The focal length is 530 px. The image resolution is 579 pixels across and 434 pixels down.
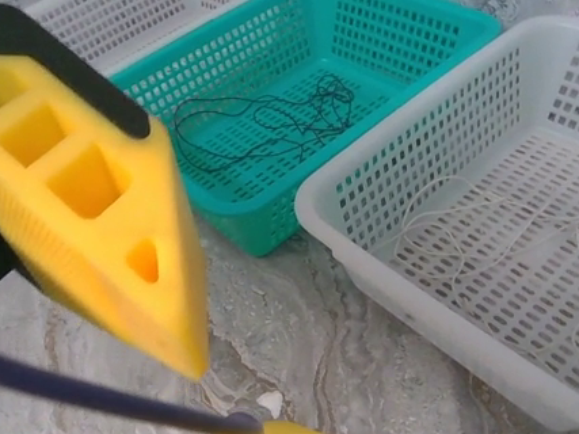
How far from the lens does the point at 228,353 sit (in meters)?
0.42

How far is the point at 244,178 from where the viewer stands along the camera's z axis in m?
0.56

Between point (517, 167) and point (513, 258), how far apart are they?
115 mm

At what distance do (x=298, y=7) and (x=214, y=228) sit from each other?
1.014 feet

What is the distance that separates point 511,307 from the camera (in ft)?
1.39

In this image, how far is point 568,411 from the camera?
268mm

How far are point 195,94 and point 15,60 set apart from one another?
530 millimetres

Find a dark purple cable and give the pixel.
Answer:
(22, 369)

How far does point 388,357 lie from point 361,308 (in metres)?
0.05

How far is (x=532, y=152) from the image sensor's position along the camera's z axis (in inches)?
21.26

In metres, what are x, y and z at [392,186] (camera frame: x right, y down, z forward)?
(0.086, -0.025, 0.457)

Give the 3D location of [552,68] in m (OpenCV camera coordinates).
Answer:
(0.251, -0.142, 0.530)

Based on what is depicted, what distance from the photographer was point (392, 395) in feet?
1.27

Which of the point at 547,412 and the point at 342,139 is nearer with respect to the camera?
the point at 547,412

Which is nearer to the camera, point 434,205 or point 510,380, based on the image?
point 510,380

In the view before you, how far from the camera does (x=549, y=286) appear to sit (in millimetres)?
432

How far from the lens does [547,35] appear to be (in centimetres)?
51.7

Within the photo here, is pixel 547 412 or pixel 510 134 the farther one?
pixel 510 134
